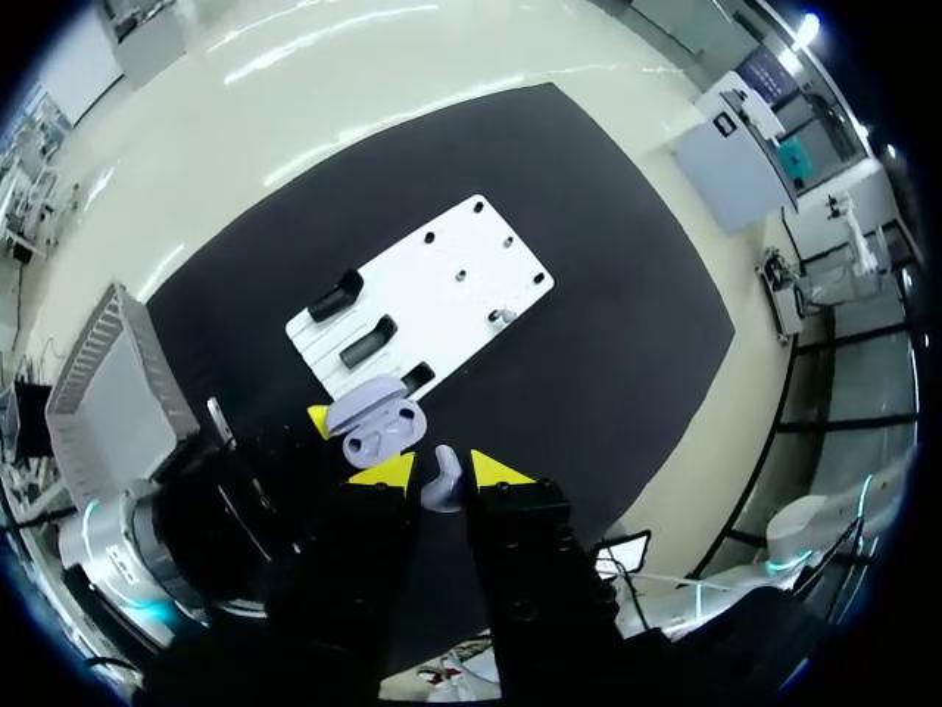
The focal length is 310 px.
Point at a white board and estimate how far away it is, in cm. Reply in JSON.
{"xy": [439, 308], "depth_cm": 35.1}
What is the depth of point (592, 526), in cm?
34.9
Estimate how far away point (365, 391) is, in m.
0.150
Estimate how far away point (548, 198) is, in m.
0.411
